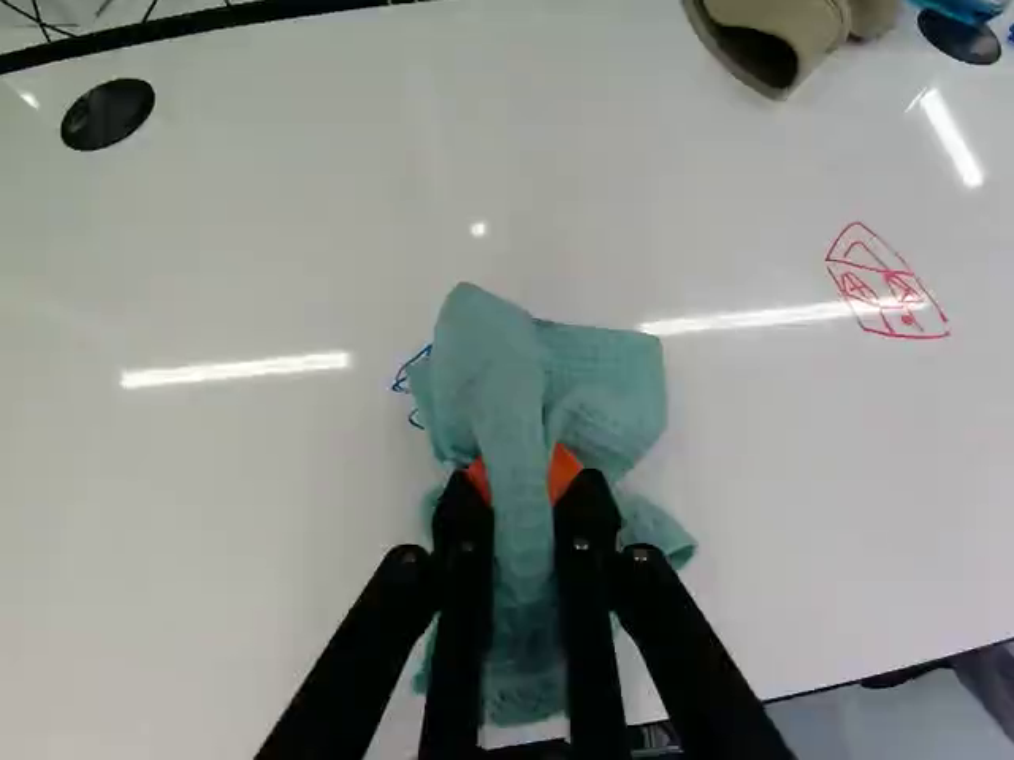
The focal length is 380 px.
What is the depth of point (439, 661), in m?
0.093
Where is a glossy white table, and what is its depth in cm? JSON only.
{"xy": [240, 556], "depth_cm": 21.4}
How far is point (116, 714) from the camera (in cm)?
19.0
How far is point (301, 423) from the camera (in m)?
0.241
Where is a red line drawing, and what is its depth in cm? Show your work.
Location: (888, 287)
Opposite edges: (838, 236), (918, 340)
Size in pixels = sqrt((918 - 838)^2 + (340 - 236)^2) = 131 px
Real size: about 9.3 cm
Distance from the camera = focal length * real size / size in pixels = 380 * 9.3 / 131 = 27.0 cm
